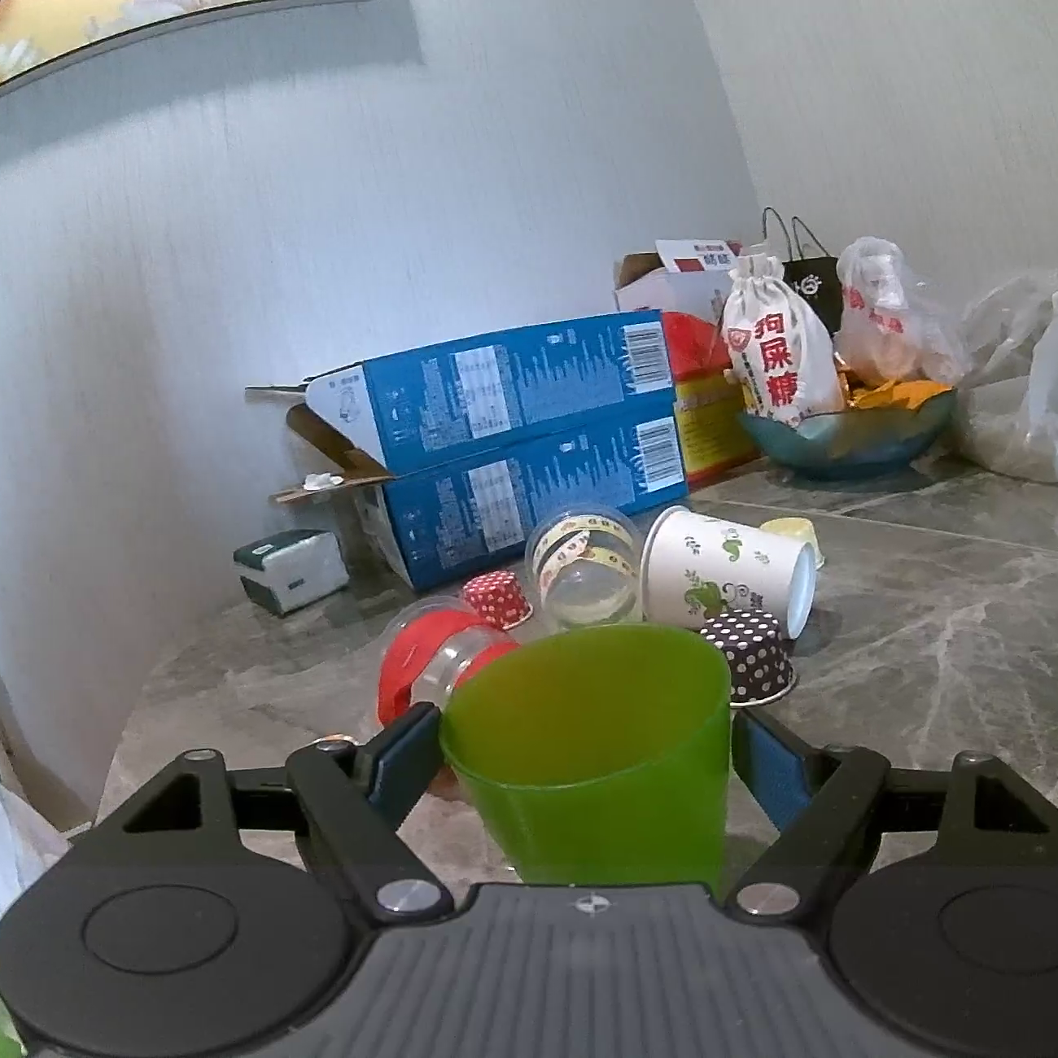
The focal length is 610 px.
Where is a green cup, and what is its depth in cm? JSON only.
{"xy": [588, 758], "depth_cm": 17.2}
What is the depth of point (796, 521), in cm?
40.0
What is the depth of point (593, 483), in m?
0.581
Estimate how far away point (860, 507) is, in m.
0.480
